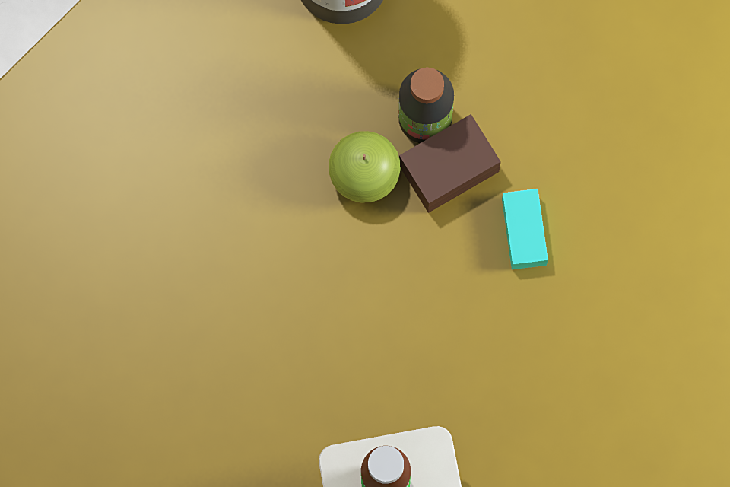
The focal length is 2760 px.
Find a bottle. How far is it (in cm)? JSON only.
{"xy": [425, 103], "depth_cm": 247.3}
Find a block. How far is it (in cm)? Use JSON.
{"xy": [449, 163], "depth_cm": 252.3}
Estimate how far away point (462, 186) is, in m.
2.531
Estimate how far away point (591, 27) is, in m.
2.591
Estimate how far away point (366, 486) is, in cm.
233.7
